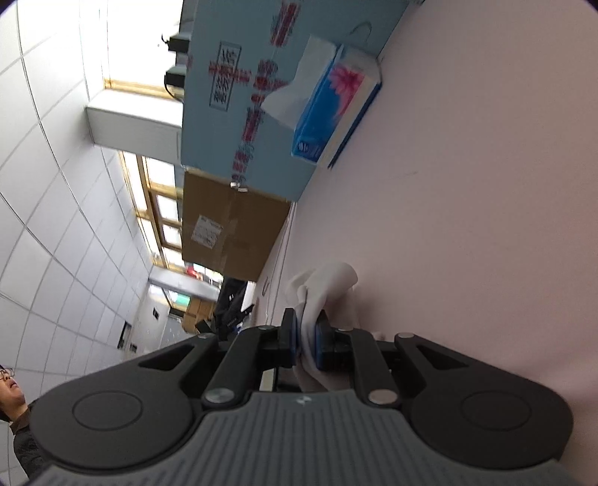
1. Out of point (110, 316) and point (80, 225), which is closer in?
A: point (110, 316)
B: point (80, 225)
B
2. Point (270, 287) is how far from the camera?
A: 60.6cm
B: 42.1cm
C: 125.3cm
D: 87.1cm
A
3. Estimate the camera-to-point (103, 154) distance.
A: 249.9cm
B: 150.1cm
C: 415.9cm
A
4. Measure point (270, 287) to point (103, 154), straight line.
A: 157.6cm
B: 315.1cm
B
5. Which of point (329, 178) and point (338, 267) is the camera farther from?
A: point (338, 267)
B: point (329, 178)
B
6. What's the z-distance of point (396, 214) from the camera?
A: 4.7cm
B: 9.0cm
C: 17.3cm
C
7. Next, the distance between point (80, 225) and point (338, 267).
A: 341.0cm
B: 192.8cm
A
